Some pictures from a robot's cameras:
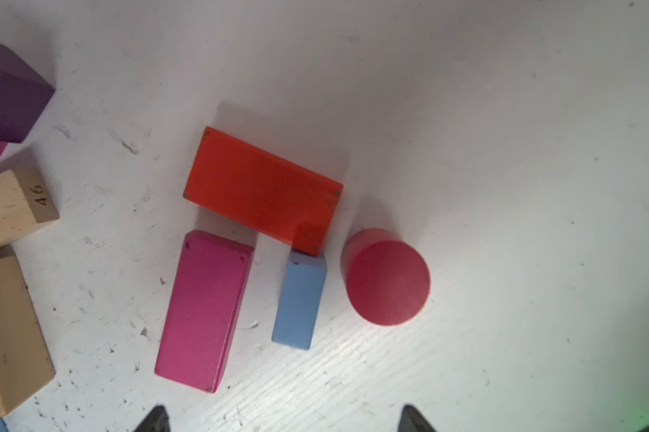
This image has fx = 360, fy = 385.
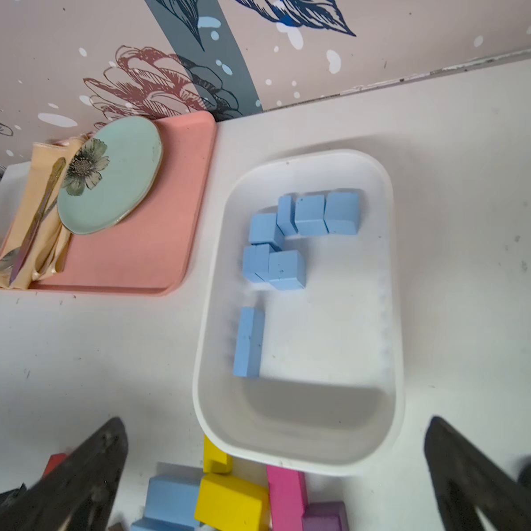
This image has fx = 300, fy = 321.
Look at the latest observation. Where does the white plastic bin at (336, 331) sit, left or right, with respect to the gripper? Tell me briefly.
right

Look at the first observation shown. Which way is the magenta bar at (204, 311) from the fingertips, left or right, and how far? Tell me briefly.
Approximately 0.034 metres left.

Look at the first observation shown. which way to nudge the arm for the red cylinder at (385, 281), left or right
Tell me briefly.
From what I can see, right.

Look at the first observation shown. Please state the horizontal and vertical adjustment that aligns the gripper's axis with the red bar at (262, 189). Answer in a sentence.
Go 0.010 metres left and 0.034 metres up.

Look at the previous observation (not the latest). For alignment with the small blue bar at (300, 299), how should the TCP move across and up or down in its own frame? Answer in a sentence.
0.005 metres right and 0.005 metres up should do it.

